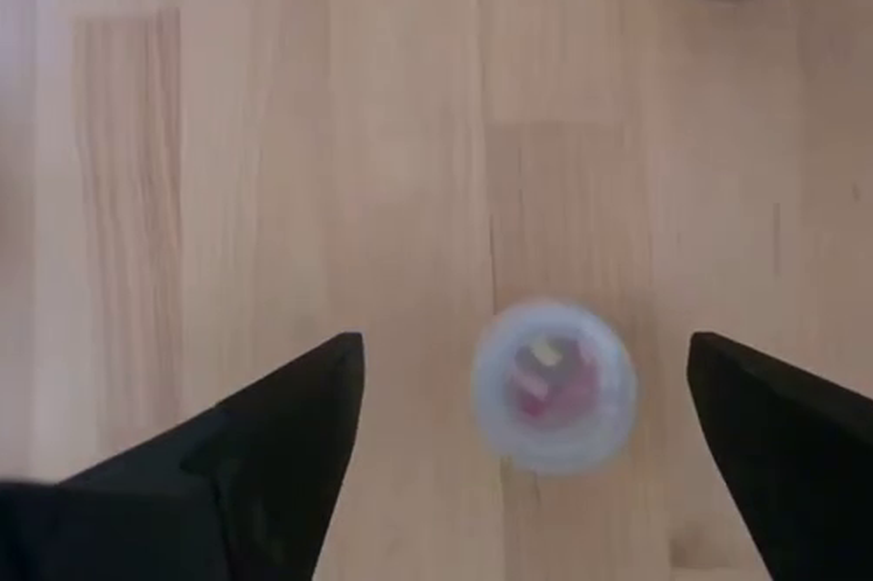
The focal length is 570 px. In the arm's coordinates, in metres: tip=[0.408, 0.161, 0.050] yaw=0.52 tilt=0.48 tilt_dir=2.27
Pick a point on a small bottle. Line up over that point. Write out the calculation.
Small bottle: pixel (551, 371)
Going straight down, the gripper lands at: (541, 364)
Offset right in the picture ≈ 0.002 m
Offset up in the picture ≈ -0.001 m
Picture right, in the arm's axes = (cos(yaw), sin(yaw)) = (cos(0.52), sin(0.52)) = (0.868, 0.497)
Picture up, in the arm's axes = (-sin(yaw), cos(yaw)) = (-0.497, 0.868)
Move = offset right * picture right + offset up * picture up = 0.002 * (0.868, 0.497) + (-0.001) * (-0.497, 0.868) = (0.002, 0.000) m
Goal = tip + move = (0.408, 0.161) + (0.002, 0.000) = (0.410, 0.161) m
Length of the move = sqrt(0.002^2 + 0.000^2) = 0.002 m
Lined up before the move (within 0.02 m)? 0.002 < 0.02, so yes
